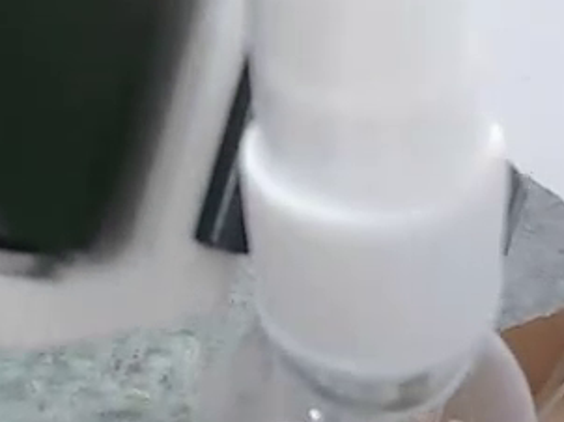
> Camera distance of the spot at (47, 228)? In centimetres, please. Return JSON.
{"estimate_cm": 7.5}
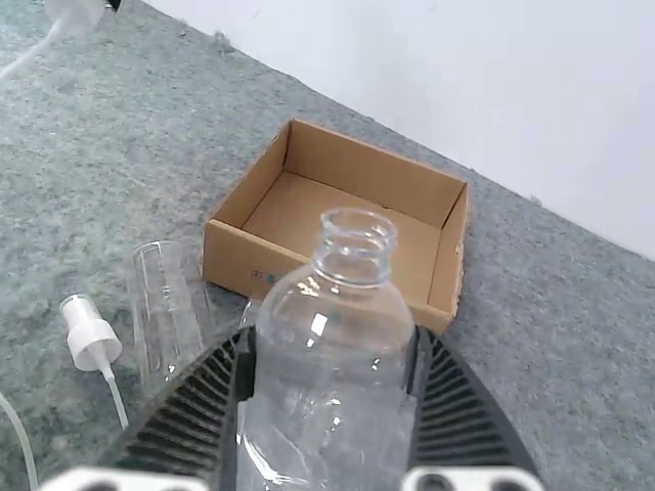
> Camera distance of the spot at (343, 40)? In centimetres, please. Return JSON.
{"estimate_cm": 52.5}
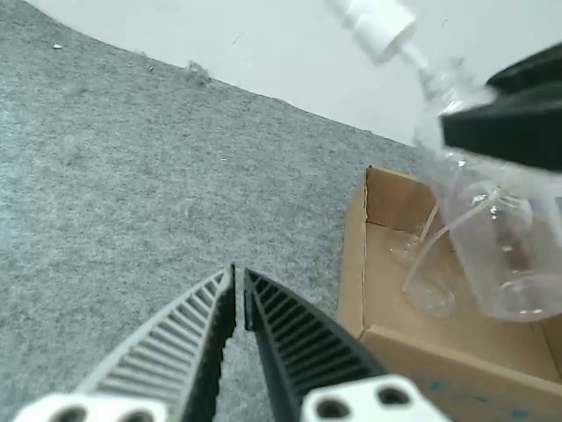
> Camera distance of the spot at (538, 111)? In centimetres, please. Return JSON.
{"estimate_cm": 10.3}
